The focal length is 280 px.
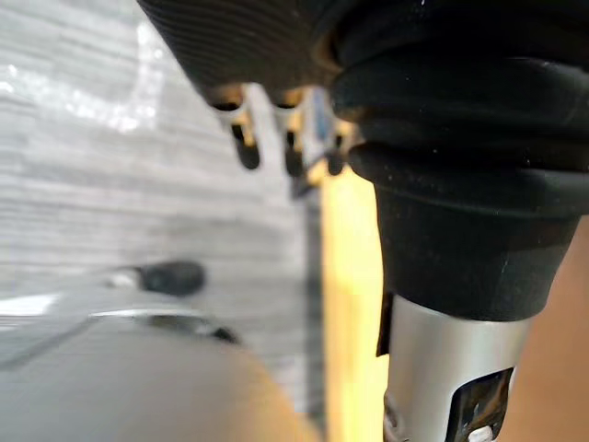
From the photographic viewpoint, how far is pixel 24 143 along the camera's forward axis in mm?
435

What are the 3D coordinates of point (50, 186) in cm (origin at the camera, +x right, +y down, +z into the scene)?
(-40.6, -6.9, 44.1)

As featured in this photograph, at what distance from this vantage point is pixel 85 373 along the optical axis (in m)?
0.125

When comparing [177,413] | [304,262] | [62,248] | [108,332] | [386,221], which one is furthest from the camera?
[304,262]

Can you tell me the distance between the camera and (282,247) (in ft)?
2.024

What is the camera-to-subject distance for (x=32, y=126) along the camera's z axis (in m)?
0.444

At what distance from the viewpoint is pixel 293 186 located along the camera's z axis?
0.614 m

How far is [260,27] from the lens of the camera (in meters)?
0.065

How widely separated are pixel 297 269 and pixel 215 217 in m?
0.209

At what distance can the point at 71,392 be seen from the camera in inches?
4.37

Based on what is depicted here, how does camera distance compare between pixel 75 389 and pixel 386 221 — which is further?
pixel 75 389

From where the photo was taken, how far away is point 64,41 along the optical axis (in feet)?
1.604

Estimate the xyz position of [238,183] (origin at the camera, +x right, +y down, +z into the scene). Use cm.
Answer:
(-14.1, -10.0, 60.3)

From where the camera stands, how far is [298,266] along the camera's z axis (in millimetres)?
625

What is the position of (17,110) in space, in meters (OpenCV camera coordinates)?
(-0.462, -0.192, 0.438)

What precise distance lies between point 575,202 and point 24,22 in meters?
0.764

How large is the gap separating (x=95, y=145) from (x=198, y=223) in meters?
0.216

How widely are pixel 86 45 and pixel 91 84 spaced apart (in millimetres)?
80

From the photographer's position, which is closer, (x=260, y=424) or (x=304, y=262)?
(x=260, y=424)

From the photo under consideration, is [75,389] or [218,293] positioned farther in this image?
[218,293]

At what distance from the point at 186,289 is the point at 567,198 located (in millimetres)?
540

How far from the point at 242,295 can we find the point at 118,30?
1.889ft

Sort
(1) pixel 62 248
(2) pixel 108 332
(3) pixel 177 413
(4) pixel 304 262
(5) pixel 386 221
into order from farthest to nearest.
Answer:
(4) pixel 304 262 → (1) pixel 62 248 → (2) pixel 108 332 → (3) pixel 177 413 → (5) pixel 386 221
